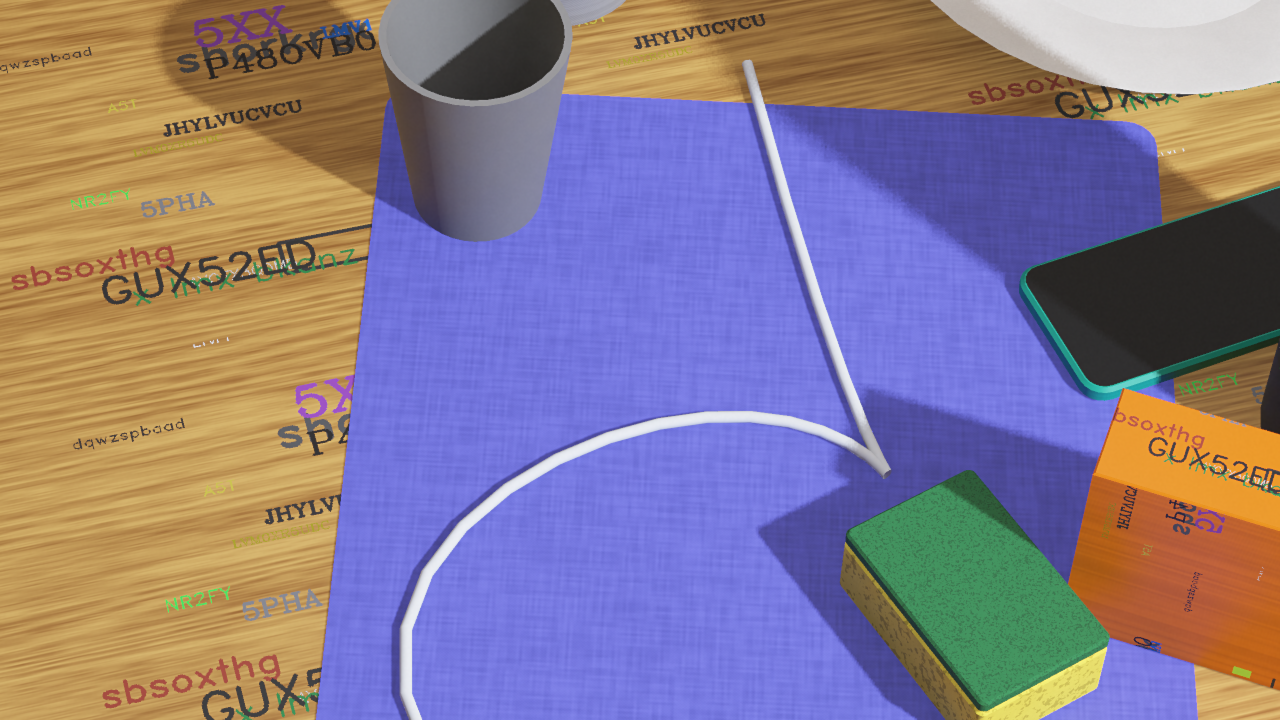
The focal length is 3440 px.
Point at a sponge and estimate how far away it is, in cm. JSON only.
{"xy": [972, 605], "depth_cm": 124.2}
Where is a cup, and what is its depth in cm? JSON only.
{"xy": [476, 142], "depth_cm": 132.5}
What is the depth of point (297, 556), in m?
1.289
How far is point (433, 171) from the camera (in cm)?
135.0
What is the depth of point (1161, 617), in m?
1.255
